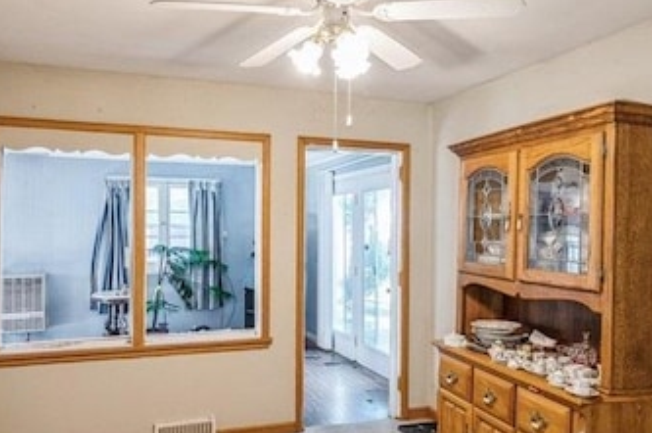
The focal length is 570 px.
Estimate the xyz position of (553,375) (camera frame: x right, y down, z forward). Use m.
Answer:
(1.00, 0.70, 2.50)

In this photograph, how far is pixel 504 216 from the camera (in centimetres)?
293

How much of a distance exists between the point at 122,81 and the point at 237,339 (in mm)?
1883

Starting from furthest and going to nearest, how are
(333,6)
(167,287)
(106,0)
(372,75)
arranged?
1. (167,287)
2. (372,75)
3. (106,0)
4. (333,6)

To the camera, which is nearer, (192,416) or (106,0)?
(106,0)

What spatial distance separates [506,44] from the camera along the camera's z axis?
305cm

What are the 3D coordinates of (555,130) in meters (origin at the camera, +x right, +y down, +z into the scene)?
(1.02, -0.38, 2.54)

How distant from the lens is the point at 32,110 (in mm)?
3487

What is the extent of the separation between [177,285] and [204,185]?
1221mm

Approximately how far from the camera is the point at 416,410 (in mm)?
4367

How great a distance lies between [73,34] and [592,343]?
306 cm

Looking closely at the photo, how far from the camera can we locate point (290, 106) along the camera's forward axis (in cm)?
408

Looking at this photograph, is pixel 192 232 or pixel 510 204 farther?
pixel 192 232

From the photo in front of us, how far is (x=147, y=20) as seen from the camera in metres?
2.72

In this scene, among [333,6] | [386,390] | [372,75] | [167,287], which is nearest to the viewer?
[333,6]

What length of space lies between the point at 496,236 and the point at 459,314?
0.62m

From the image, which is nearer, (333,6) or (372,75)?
(333,6)

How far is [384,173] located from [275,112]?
189cm

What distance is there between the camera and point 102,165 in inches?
253

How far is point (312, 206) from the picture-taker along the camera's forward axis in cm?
749

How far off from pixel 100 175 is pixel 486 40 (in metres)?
4.82

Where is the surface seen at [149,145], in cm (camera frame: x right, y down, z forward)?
(-116, -46, 375)

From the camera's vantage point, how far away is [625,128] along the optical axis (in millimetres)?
2271
